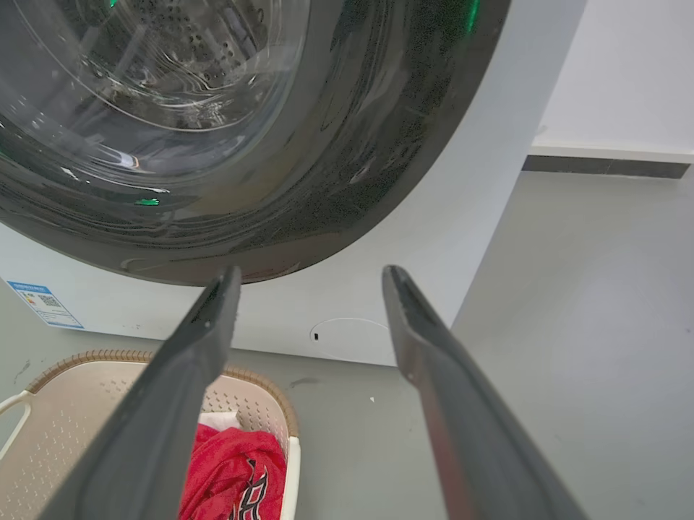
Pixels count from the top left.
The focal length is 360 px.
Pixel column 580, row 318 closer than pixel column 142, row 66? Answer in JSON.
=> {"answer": false}
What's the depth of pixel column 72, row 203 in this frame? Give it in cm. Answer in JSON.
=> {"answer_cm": 32.2}
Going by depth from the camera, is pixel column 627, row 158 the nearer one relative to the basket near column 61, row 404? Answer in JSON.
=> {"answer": false}
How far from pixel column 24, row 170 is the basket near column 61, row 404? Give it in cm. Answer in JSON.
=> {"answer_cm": 27.1}
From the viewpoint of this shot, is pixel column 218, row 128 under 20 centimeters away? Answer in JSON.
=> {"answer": false}
